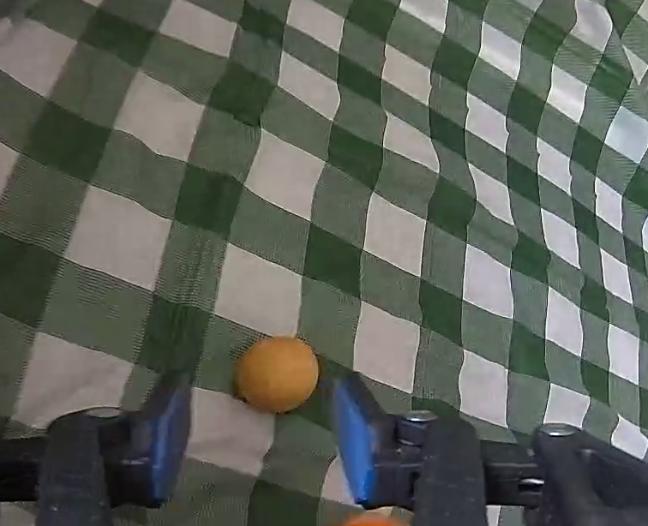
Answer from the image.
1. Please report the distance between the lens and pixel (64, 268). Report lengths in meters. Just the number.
0.197
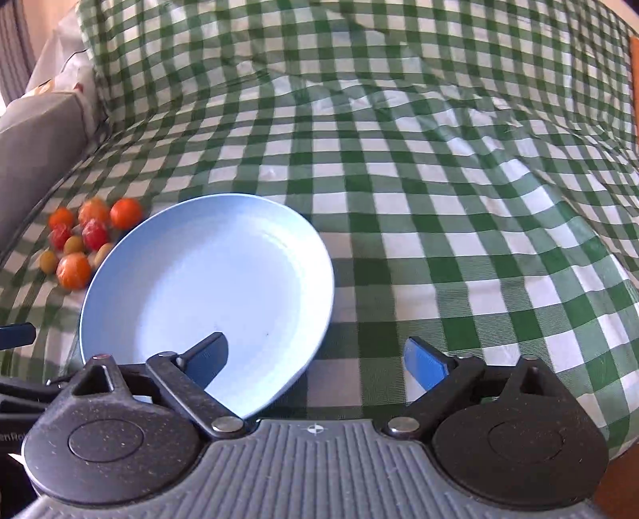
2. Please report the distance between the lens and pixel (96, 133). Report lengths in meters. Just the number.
0.429
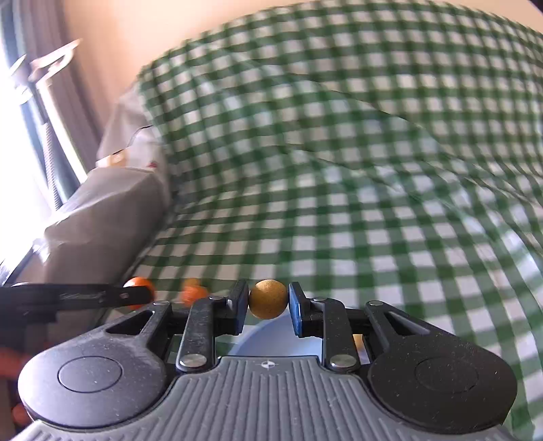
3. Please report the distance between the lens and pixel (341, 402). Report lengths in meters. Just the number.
0.043
